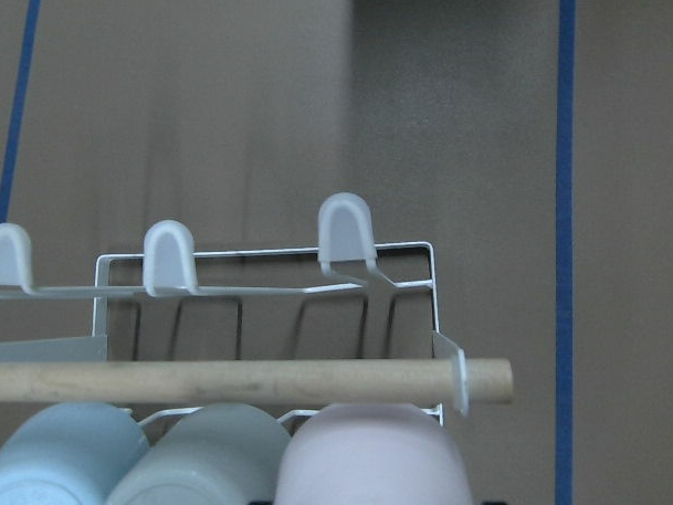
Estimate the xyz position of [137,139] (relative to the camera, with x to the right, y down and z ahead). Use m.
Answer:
(-0.145, -0.082, 0.371)

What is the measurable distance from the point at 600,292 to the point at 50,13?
0.45 metres

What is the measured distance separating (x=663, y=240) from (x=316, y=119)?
23.5 cm

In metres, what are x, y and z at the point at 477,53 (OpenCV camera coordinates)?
(0.096, -0.135, 0.346)

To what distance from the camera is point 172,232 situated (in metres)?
0.19

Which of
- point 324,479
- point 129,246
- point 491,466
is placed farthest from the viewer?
point 129,246

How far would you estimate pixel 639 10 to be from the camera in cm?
33.5

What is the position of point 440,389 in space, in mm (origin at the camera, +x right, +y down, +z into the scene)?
(31, 41, 155)

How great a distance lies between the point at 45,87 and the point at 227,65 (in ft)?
0.47

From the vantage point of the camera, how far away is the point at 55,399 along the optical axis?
0.17 metres

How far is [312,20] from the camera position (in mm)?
365

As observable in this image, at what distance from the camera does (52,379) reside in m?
0.17

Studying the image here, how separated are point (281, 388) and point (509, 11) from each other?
0.31 m

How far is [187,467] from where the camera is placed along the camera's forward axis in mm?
180

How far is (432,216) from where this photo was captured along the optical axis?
33.7 centimetres

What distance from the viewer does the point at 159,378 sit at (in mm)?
168

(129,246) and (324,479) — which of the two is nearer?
(324,479)

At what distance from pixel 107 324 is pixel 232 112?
173mm

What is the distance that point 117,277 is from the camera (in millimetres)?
355

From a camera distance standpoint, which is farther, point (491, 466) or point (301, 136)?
point (301, 136)

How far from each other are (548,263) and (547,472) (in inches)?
4.97

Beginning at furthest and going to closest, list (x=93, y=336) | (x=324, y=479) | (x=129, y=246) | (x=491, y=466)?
(x=129, y=246) → (x=93, y=336) → (x=491, y=466) → (x=324, y=479)

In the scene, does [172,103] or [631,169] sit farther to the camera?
[172,103]
